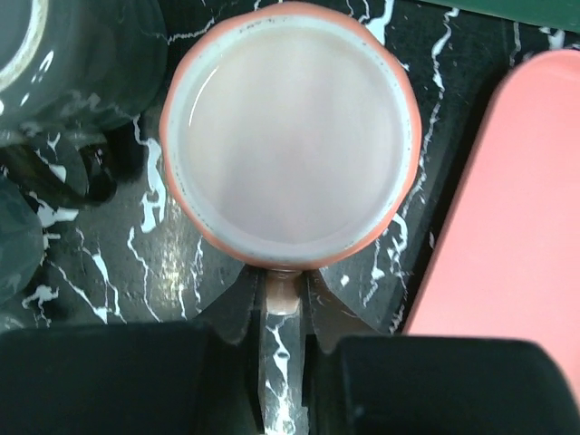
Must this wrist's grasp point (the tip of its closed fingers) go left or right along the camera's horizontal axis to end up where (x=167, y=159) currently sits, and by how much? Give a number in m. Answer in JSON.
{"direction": "left", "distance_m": 0.035}

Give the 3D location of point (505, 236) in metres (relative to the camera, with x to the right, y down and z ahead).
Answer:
(0.133, 0.009, 0.218)

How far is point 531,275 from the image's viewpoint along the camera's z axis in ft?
0.749

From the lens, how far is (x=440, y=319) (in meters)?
0.229

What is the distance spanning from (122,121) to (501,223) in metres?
0.224

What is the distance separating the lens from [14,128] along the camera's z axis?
10.9 cm

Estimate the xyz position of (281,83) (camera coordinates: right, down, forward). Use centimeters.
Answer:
(-0.3, -3.8, 9.9)

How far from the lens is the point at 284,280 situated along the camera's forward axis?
0.120 metres

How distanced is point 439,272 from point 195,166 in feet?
0.571

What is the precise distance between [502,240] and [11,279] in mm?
279

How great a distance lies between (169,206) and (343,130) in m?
0.128

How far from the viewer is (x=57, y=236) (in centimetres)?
19.7

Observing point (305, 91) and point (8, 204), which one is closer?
point (305, 91)

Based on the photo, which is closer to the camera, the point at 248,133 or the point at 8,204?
the point at 248,133

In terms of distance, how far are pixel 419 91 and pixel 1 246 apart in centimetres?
22.5

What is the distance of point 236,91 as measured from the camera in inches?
3.91

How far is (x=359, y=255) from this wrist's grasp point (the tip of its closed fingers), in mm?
80

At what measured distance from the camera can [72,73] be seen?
10.4cm

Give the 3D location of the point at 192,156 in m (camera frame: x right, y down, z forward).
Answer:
(-0.029, -0.019, 0.103)

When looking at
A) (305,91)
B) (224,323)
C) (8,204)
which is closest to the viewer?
(224,323)

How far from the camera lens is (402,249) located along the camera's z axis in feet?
0.716

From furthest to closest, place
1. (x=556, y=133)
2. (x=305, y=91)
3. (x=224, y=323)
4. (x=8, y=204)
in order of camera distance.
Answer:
1. (x=556, y=133)
2. (x=8, y=204)
3. (x=305, y=91)
4. (x=224, y=323)

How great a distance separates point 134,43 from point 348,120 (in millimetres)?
92

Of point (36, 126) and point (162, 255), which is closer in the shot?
point (36, 126)

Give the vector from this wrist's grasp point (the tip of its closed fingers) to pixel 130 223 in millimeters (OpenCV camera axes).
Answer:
(-89, -18, 49)

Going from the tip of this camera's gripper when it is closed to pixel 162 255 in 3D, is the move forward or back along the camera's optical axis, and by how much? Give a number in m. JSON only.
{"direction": "forward", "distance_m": 0.056}

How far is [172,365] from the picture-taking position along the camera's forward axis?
4.0 centimetres
